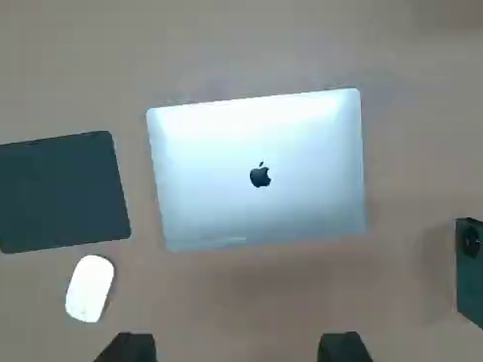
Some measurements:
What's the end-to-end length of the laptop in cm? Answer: It measures roughly 30.5 centimetres.
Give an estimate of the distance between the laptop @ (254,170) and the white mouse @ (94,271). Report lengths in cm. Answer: Close to 29.0 centimetres.
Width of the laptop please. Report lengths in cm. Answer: Roughly 21.2 centimetres.
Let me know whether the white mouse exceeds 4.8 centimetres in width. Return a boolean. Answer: true
